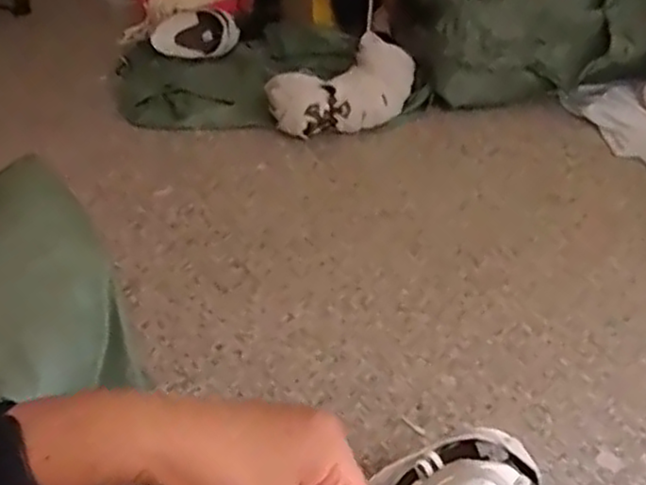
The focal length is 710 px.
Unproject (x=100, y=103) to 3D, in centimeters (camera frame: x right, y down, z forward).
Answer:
(-52.7, -33.0, 170.3)

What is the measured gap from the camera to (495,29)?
5.516 ft

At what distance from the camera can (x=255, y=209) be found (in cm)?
142.4

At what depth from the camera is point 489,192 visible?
4.829 feet

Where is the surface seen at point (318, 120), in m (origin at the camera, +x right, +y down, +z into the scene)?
(-0.010, -0.271, 1.573)

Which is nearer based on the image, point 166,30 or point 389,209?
point 389,209

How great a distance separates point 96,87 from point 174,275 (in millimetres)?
698

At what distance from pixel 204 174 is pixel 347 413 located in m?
0.68

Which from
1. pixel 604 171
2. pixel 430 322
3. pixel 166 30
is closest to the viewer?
pixel 430 322

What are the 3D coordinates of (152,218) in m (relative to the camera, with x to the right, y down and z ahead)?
(-0.322, -0.045, 1.351)

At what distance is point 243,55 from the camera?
1901mm

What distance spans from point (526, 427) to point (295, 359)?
1.191 feet

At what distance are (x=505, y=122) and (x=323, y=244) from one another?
671 mm

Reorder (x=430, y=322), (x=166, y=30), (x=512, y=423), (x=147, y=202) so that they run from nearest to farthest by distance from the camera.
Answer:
(x=512, y=423) → (x=430, y=322) → (x=147, y=202) → (x=166, y=30)

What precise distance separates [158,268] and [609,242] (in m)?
0.85

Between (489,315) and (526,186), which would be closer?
(489,315)

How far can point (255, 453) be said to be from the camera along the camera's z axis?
313mm

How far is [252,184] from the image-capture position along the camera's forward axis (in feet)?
4.88

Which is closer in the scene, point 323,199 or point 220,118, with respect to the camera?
point 323,199

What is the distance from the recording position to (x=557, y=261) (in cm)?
130.3

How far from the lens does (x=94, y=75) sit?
1.75 m

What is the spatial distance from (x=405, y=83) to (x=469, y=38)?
7.20 inches

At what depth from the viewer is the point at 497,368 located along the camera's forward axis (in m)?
1.10
